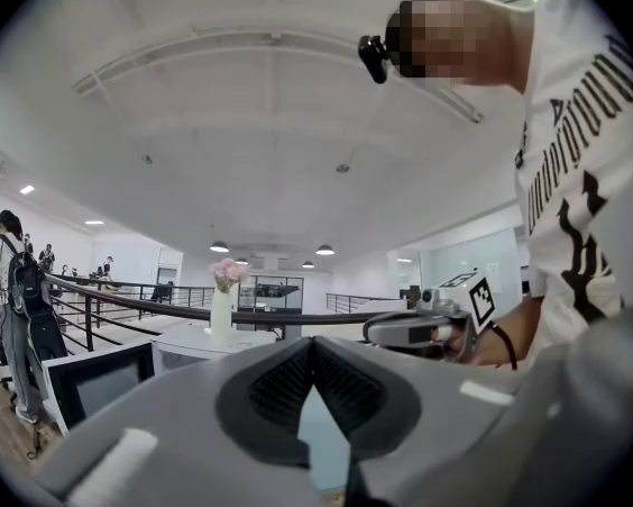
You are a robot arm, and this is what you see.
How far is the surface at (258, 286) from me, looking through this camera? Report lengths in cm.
807 centimetres
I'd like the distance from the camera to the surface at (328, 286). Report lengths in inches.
324 inches
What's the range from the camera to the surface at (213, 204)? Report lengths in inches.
160 inches
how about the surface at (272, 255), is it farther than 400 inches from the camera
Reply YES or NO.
NO
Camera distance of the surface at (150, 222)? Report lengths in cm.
315 centimetres
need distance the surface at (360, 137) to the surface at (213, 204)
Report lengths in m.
3.93 metres
